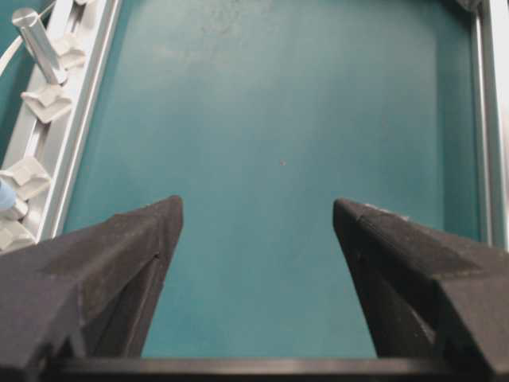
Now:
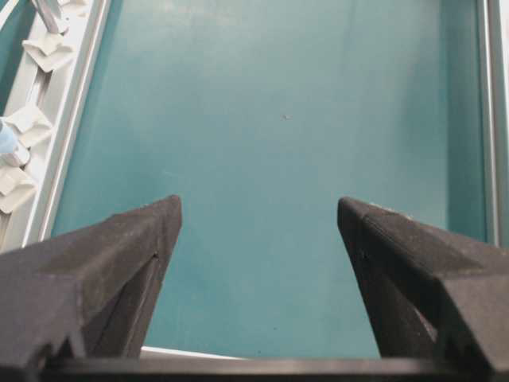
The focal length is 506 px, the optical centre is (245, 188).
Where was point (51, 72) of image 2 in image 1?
[50, 123]
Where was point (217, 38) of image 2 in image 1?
[214, 84]
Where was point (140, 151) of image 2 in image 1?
[138, 199]
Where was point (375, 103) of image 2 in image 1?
[371, 149]
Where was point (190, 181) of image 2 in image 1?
[187, 229]
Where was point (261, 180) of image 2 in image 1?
[258, 227]
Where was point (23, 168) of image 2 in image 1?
[21, 221]
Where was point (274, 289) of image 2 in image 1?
[272, 339]
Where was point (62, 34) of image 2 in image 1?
[61, 85]
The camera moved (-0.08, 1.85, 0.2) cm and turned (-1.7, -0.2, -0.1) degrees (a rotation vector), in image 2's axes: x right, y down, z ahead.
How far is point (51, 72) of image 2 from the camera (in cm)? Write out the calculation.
Match in image 1: (50, 123)
Lens distortion: small
With the camera's turn undone = (50, 123) rotated by (1.7, 0.2, 0.1) degrees = (51, 107)
Disparity in y = 107 - 72 = 35 px
Pixels from centre = 107 - 188 = -81 px
Depth = (focal length * move down - pixels from centre * move ahead) / disparity = (506 * 1.85 - (-81) * 0.2) / 35 = (936.1 - (-16.2)) / 35 = 952.3 / 35 = 27.2 cm
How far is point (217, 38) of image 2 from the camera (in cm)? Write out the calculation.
Match in image 1: (214, 84)
Lens distortion: small
With the camera's turn undone = (214, 84) rotated by (1.7, 0.2, 0.1) degrees = (216, 68)
Disparity in y = 68 - 38 = 30 px
Pixels from centre = 68 - 188 = -120 px
Depth = (focal length * move down - pixels from centre * move ahead) / disparity = (506 * 1.85 - (-120) * 0.2) / 30 = (936.1 - (-24)) / 30 = 960.1 / 30 = 32.0 cm
